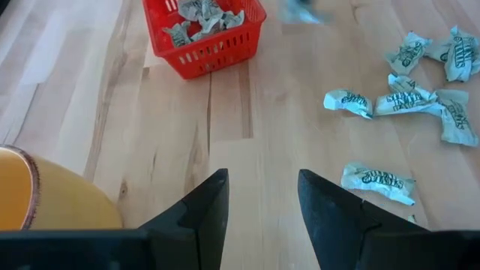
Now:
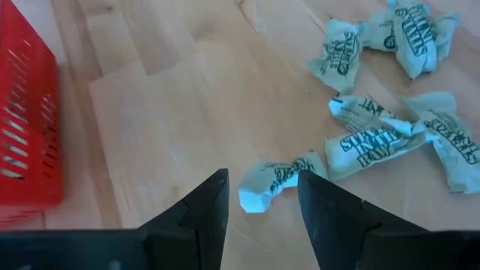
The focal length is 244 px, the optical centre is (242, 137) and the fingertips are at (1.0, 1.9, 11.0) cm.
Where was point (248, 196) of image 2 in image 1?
[329, 98]
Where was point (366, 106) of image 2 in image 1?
[410, 83]
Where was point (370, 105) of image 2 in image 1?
[413, 83]
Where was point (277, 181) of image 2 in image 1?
[346, 97]
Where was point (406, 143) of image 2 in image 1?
[423, 103]
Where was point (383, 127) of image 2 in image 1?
[414, 92]
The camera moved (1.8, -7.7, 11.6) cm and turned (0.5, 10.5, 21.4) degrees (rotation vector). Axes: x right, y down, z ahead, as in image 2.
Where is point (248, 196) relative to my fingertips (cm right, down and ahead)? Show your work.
In image 1: (329, 98)
Lens distortion: small
Without the rotation = (329, 98) rotated by (-0.5, -10.5, -21.4) degrees = (263, 82)
Disparity in y = 82 − 196 = -114 px
Pixels from centre = 82 − 137 = -55 px
Depth = (focal length × move down − pixels from centre × move ahead) / disparity = (244 × (-7.7) − (-55) × 11.6) / (-114) = (-1878.8 − (-638)) / (-114) = -1240.8 / (-114) = 10.9 cm
Right of the camera = (x − centre x) × depth / focal length = (248 − 242) × 10.9 / 244 = 0.3 cm
Down from the camera = (y − centre y) × depth / focal length = (196 − 137) × 10.9 / 244 = 2.6 cm
Offset = (right, down, depth) − fingertips = (0.3, 2.6, 10.9) − (1.0, 1.9, 11.0) = (-0.7, 0.7, -0.1) cm
Between the fingers? yes
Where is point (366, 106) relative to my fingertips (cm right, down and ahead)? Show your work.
In image 1: (410, 83)
Lens distortion: small
Without the rotation = (410, 83) rotated by (-0.5, -10.5, -21.4) degrees = (325, 45)
Disparity in y = 45 − 106 = -61 px
Pixels from centre = 45 − 137 = -92 px
Depth = (focal length × move down − pixels from centre × move ahead) / disparity = (244 × (-7.7) − (-92) × 11.6) / (-61) = (-1878.8 − (-1067.2)) / (-61) = -811.6 / (-61) = 13.3 cm
Right of the camera = (x − centre x) × depth / focal length = (366 − 242) × 13.3 / 244 = 6.8 cm
Down from the camera = (y − centre y) × depth / focal length = (106 − 137) × 13.3 / 244 = -1.7 cm
Offset = (right, down, depth) − fingertips = (6.8, -1.7, 13.3) − (1.0, 1.9, 11.0) = (5.8, -3.6, 2.3) cm
Between the fingers? no
